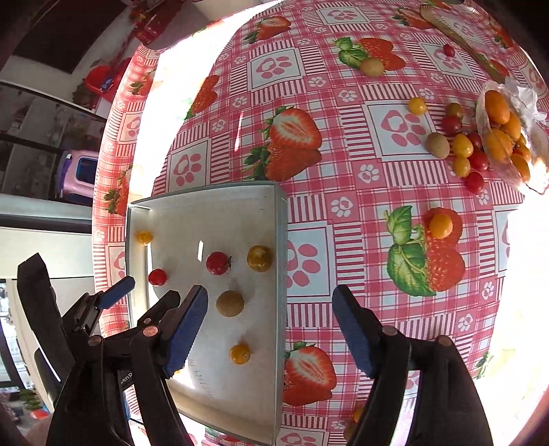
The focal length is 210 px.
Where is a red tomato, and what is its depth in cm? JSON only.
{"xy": [218, 263], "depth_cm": 19.3}
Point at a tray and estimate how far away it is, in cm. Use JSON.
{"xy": [237, 400], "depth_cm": 19.8}
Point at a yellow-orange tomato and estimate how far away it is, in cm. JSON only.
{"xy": [441, 225], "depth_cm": 13.1}
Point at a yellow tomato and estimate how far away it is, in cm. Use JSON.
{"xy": [416, 106], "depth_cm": 14.0}
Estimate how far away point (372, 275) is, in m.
0.165
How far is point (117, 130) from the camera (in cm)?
26.6
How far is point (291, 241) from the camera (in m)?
0.192
